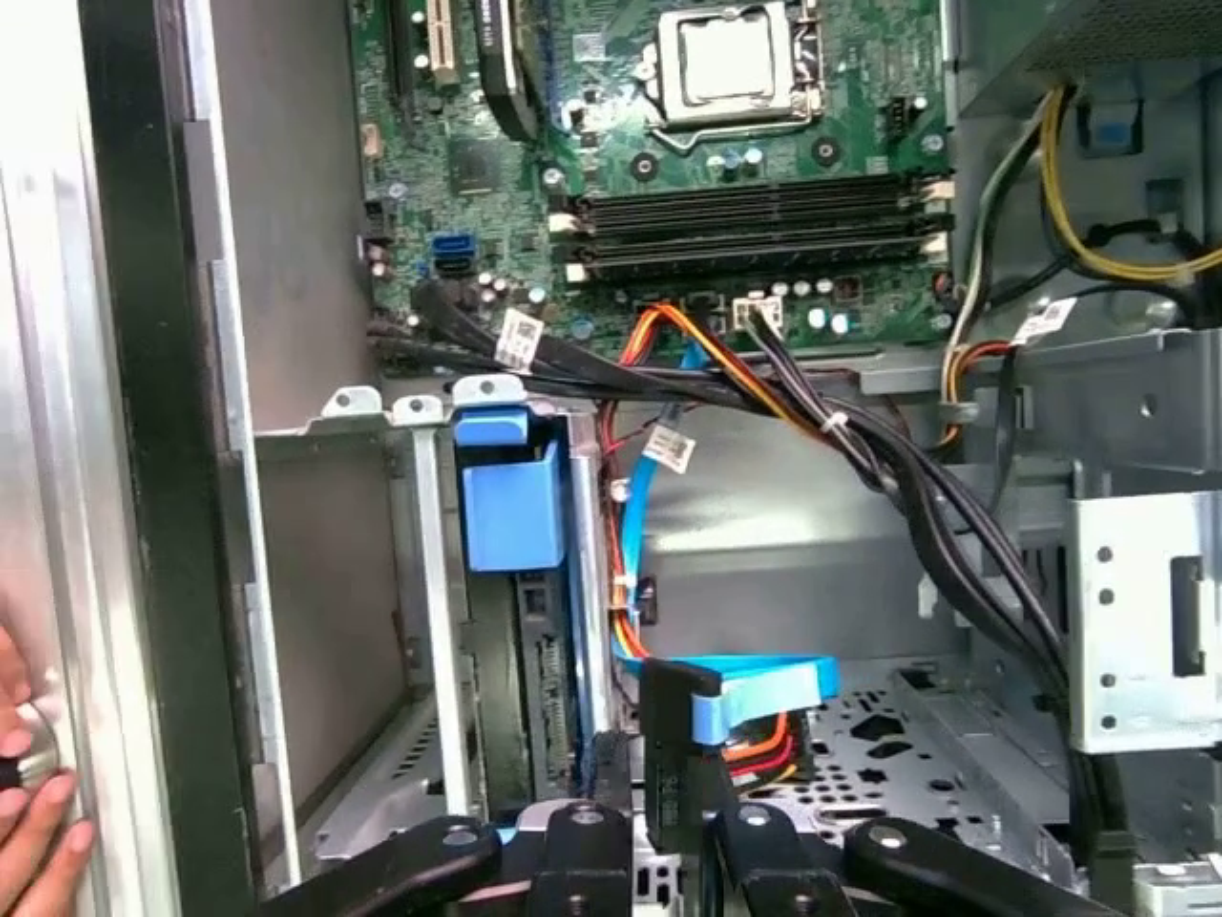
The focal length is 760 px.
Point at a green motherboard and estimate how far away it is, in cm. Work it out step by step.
Pixel: (804, 209)
Opposite edges: (363, 177), (946, 177)
Size in the image = 946 - 363 = 583 px
Real size ≈ 23.9 cm
Depth = focal length × real size / size in the image = 760 × 23.9 / 583 = 31.2 cm
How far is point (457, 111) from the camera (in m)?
0.316
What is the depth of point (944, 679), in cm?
33.2
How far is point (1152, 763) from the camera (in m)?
0.197
